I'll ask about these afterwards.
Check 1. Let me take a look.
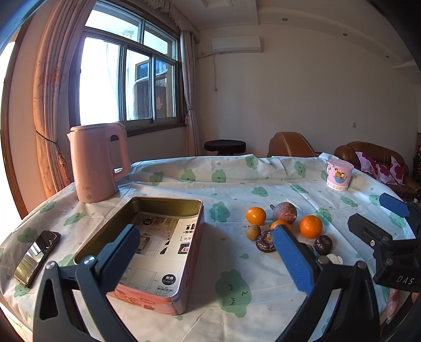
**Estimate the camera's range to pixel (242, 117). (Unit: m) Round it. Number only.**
2.4

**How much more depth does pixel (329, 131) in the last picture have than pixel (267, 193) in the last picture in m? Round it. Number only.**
1.6

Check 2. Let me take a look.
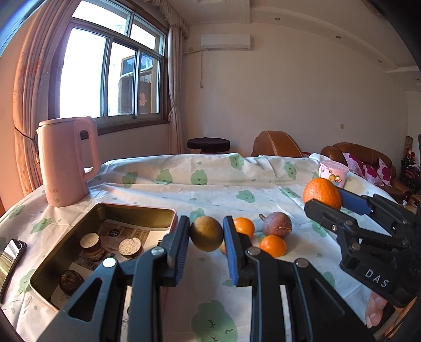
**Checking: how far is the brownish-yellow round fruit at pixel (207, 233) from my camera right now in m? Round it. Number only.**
0.1

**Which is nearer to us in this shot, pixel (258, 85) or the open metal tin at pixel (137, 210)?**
open metal tin at pixel (137, 210)

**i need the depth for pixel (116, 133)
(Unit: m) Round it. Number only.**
1.3

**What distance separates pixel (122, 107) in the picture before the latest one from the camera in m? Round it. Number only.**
1.3

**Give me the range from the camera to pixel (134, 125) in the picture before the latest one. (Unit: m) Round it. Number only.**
1.5

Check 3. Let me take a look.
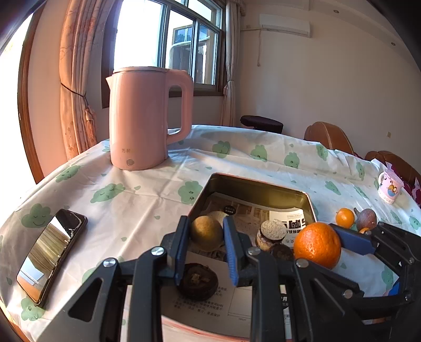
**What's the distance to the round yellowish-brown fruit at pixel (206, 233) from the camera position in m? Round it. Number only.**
0.1

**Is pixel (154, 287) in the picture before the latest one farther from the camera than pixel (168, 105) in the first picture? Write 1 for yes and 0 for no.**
0

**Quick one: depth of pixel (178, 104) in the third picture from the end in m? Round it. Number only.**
2.2

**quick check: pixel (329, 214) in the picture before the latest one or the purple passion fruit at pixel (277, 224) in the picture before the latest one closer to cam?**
pixel (329, 214) in the picture before the latest one

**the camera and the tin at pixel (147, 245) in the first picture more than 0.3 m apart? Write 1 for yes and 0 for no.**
0

